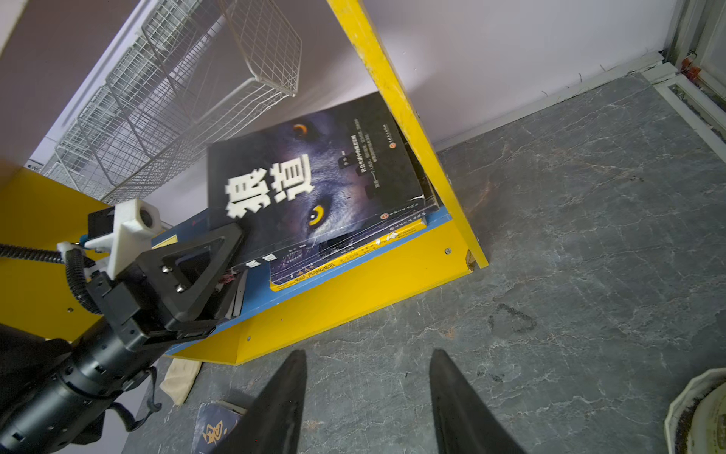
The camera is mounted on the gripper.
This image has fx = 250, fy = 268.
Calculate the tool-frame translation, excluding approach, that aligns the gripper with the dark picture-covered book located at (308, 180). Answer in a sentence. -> Shift 5.6 centimetres left and 0.3 centimetres up.
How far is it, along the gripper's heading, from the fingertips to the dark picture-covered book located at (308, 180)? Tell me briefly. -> 18.8 centimetres ahead.
